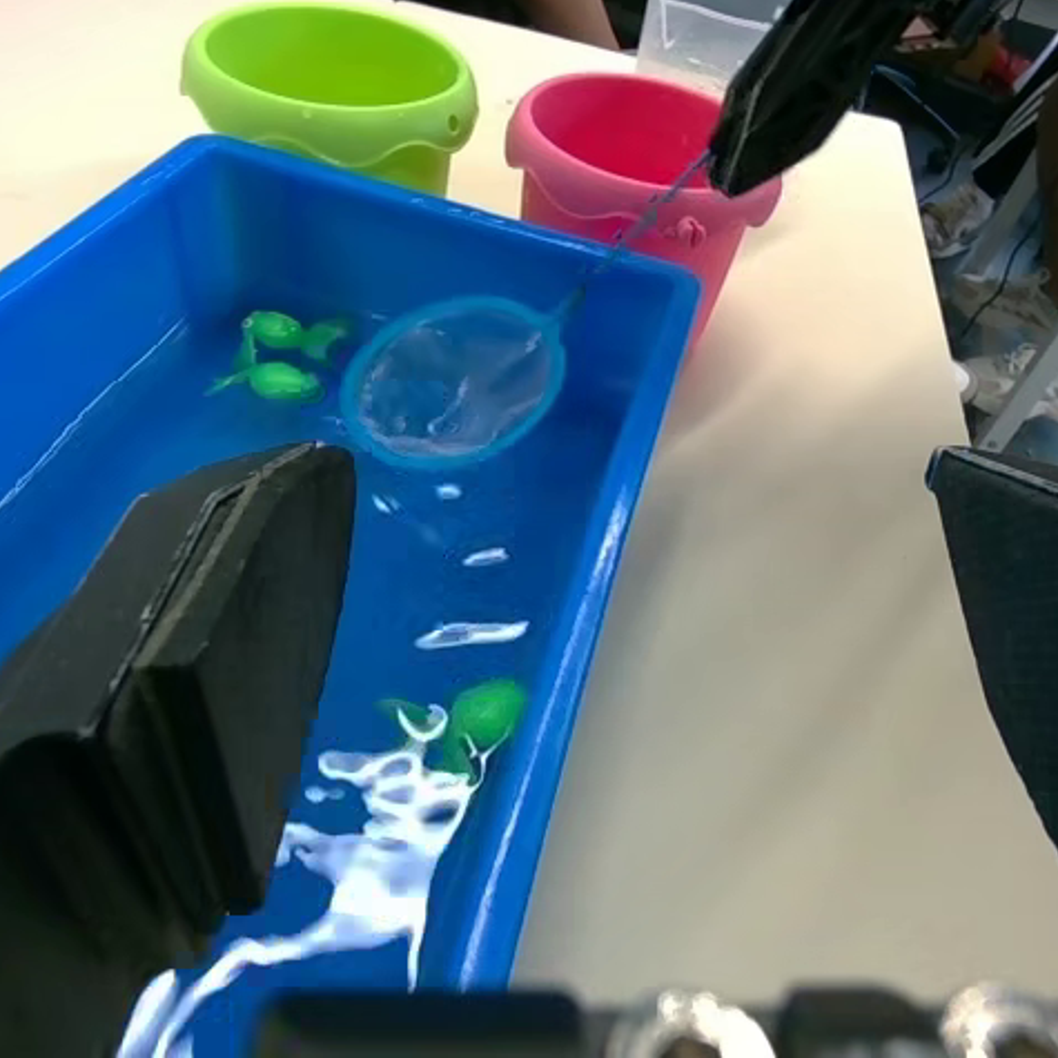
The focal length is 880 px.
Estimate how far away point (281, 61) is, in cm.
37.6
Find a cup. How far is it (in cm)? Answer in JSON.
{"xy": [346, 87], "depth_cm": 39.0}
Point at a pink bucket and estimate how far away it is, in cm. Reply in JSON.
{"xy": [589, 183], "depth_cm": 31.6}
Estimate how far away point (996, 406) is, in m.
1.34
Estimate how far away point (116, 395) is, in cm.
29.9
